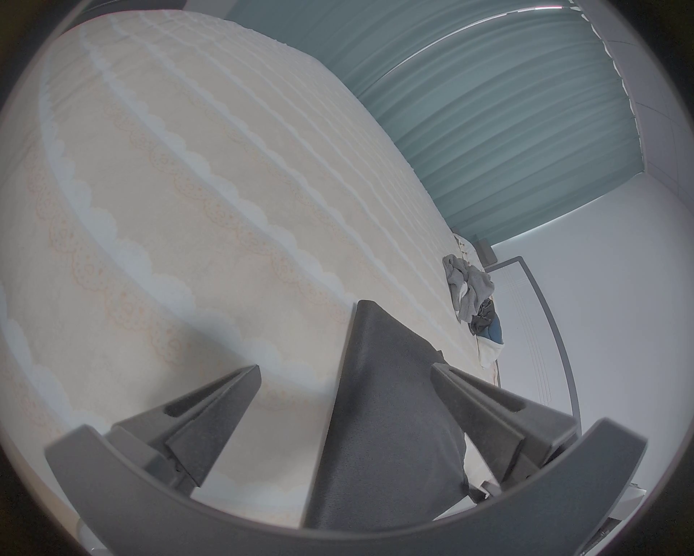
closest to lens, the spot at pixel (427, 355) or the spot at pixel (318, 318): The spot at pixel (318, 318)
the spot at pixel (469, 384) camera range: 7 centimetres
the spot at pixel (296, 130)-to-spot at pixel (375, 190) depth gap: 12 centimetres
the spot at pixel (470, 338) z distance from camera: 54 centimetres
